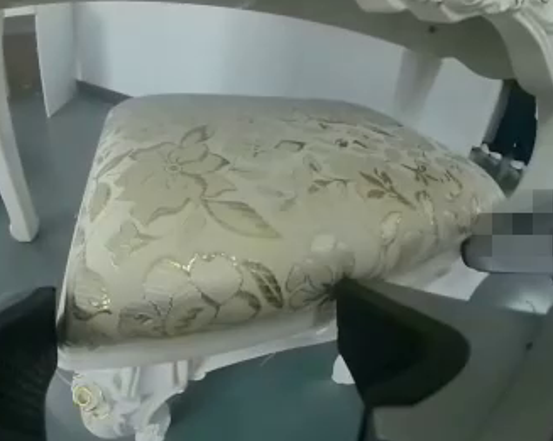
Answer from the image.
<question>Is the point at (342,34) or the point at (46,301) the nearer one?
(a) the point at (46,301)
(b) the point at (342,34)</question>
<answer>a</answer>
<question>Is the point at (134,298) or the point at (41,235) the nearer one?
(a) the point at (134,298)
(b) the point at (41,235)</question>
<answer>a</answer>
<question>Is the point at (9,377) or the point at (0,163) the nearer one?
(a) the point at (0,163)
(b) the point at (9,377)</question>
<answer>b</answer>
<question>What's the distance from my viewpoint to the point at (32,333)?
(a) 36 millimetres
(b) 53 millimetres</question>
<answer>b</answer>
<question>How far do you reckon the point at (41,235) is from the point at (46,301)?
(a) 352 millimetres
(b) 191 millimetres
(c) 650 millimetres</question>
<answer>c</answer>
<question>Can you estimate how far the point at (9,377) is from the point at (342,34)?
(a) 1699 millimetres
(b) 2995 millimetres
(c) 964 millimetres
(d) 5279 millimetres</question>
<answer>c</answer>
